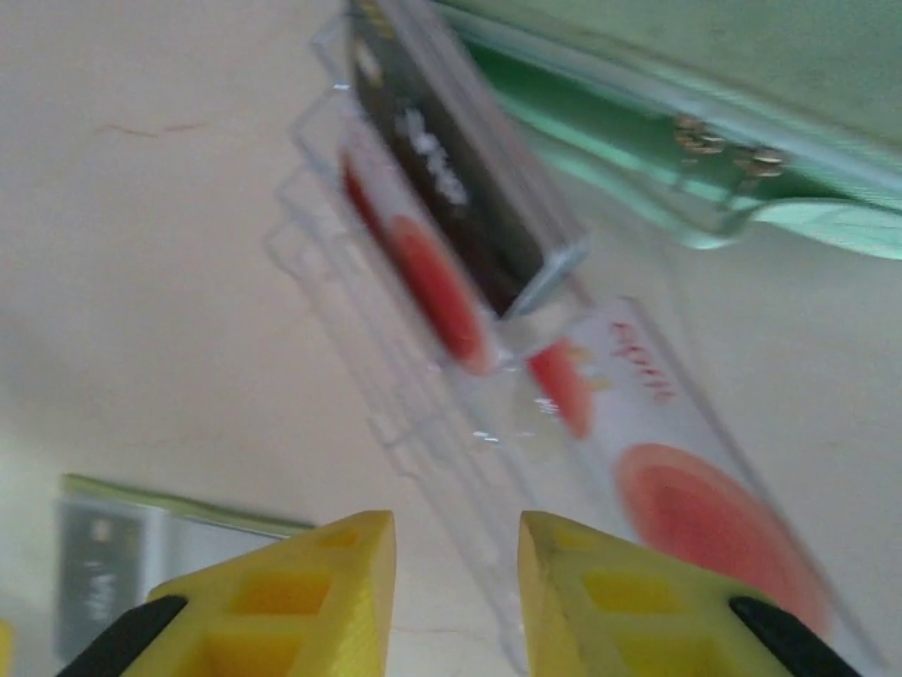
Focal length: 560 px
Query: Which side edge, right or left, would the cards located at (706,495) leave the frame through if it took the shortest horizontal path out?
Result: Right
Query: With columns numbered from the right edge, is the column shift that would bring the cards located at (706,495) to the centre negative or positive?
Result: Positive
